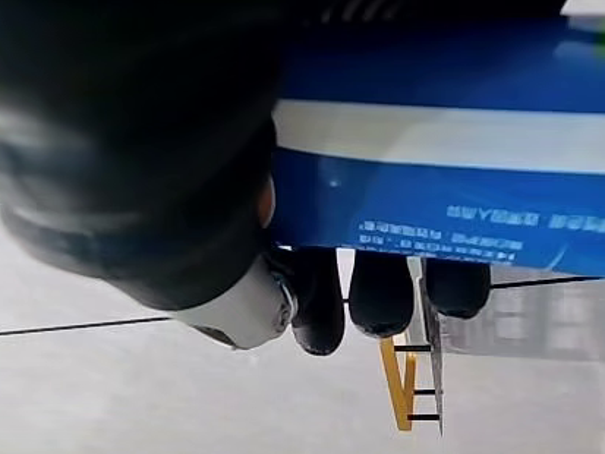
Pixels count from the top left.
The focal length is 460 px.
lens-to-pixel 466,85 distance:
71 mm
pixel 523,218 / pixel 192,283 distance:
56 mm
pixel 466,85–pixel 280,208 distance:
38 mm
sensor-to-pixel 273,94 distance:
80 mm
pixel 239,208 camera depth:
81 mm
